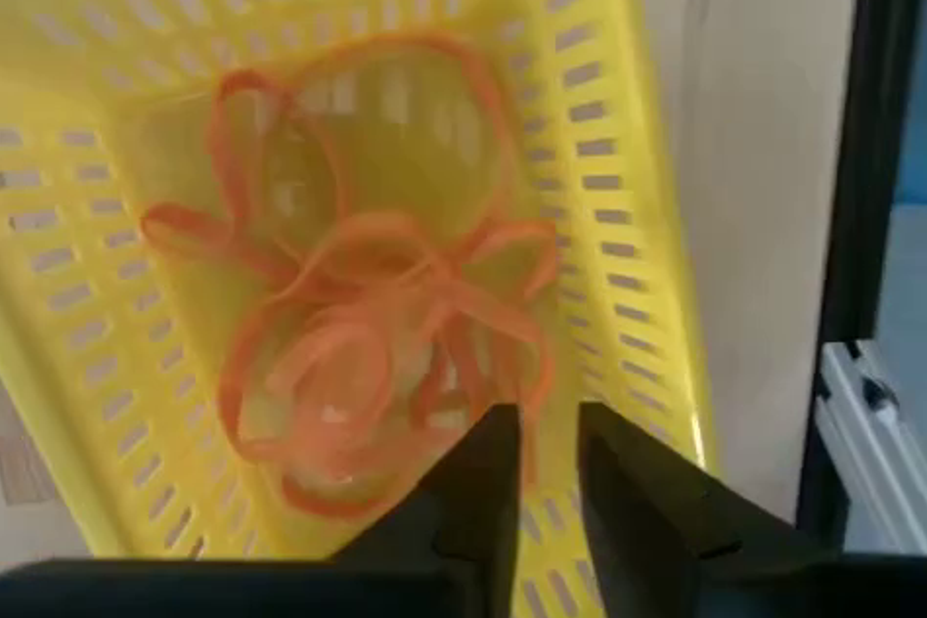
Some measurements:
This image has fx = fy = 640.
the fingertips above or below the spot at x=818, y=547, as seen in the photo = above
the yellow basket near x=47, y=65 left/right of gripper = left
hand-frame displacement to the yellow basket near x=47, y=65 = 0.088 m to the left, then 0.060 m up, then 0.021 m forward
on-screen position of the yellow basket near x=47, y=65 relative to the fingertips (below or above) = above
